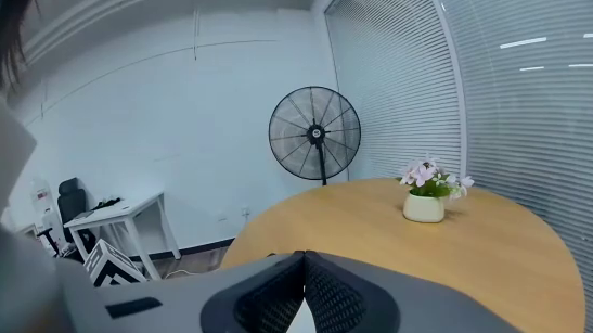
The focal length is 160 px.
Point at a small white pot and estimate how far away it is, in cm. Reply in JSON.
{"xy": [421, 209], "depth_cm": 40.8}
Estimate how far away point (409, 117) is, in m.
0.907
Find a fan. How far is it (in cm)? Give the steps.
Pixel: (314, 135)
Opposite edges: (276, 107), (352, 158)
Size in pixels = √((352 - 276)² + (158 - 107)²) = 92 px
True size ≈ 76.3 cm
Depth = focal length × true size / size in pixels = 160 × 76.3 / 92 = 132.7 cm
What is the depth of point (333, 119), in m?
1.318
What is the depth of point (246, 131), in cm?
155.8
